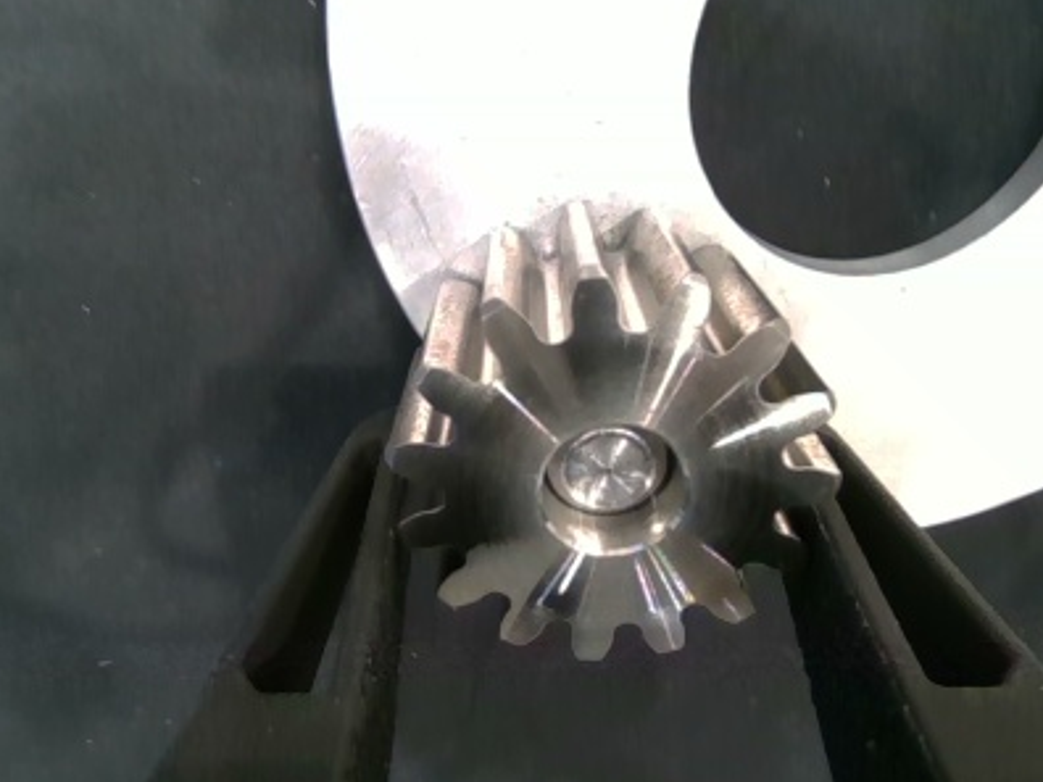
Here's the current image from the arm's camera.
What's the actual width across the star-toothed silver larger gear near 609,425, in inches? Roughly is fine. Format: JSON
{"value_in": 2}
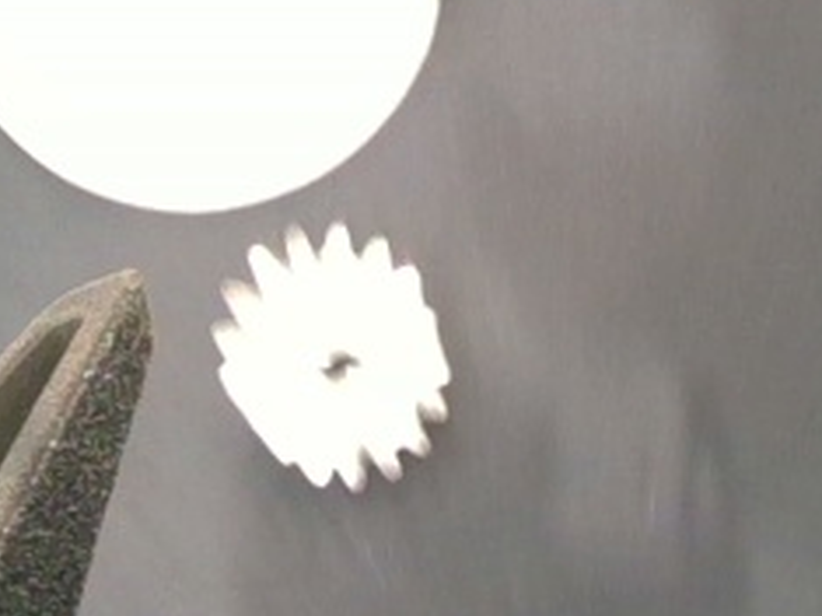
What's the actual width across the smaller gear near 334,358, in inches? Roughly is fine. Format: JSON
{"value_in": 2}
